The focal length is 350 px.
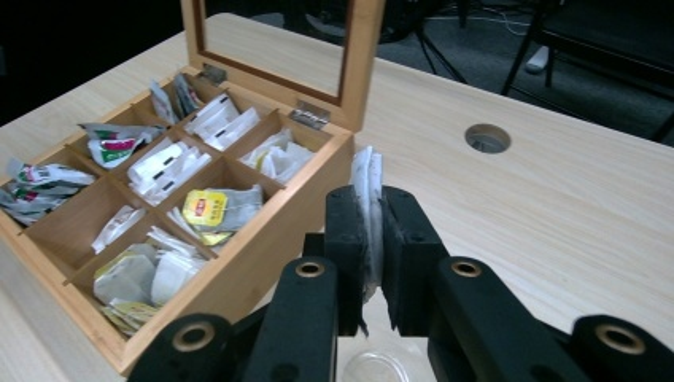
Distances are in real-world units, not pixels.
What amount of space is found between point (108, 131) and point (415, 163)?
0.991 ft

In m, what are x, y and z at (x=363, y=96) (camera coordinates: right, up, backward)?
(0.022, 0.078, -0.285)

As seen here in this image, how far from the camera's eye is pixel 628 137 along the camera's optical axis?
0.373 meters

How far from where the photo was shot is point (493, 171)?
0.357 m

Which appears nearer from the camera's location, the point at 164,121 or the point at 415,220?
the point at 415,220

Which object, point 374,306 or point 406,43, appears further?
point 406,43

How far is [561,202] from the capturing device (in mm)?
324

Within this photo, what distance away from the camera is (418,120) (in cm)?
41.7

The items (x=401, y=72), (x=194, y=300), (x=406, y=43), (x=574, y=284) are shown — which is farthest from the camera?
(x=406, y=43)

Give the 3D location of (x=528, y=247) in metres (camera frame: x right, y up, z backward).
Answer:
(0.166, -0.049, -0.297)

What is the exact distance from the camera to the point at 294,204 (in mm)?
265

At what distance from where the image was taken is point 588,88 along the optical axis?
4.612ft

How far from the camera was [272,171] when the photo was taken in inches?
10.93

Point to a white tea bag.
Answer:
[366, 209]

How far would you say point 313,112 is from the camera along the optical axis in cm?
31.5

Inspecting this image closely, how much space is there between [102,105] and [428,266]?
55.4cm

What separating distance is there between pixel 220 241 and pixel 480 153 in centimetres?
28.0

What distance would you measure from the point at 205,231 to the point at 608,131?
431 mm
